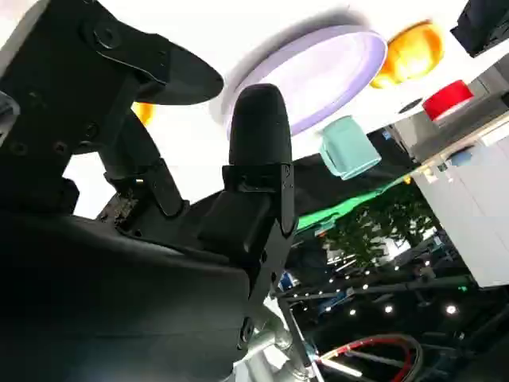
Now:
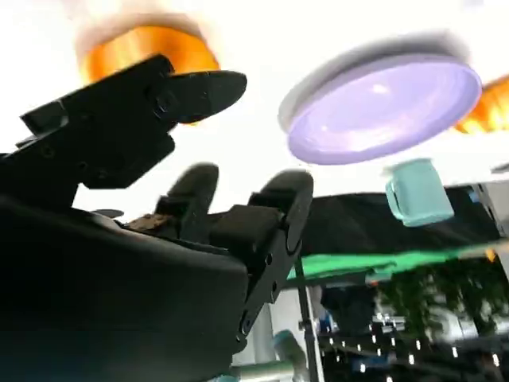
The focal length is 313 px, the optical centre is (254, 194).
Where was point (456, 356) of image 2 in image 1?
[398, 271]
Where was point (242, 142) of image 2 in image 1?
[181, 144]
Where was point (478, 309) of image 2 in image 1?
[406, 227]
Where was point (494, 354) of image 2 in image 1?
[425, 259]
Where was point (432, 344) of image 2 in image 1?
[378, 268]
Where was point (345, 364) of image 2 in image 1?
[312, 311]
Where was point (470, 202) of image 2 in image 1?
[385, 140]
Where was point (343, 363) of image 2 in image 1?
[310, 310]
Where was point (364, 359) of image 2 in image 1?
[327, 300]
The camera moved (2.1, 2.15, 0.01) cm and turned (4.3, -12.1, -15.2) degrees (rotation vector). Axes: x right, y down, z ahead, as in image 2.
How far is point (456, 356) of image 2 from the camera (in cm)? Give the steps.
Match in image 1: (398, 271)
Lens distortion: small
With the camera's turn undone = (398, 271) rotated by (-4.3, 12.1, 15.2) degrees = (459, 358)
Shift in x = 459 - 456 = 3 px, too small to triangulate
Estimated depth ~ 420.7 cm
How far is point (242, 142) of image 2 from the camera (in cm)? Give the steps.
Match in image 1: (181, 144)
Lens distortion: small
With the camera's turn undone = (181, 144) rotated by (-4.3, 12.1, 15.2) degrees = (260, 160)
Shift in x = 260 - 242 = 18 px
Pixels from centre = 260 - 254 = 6 px
Depth = (focal length * move right - pixels from centre * move ahead) / shift = (313 * 2.1 - 6 * 0.01) / 18 = (657.3 - 0.06) / 18 = 657.24 / 18 = 36.5 cm
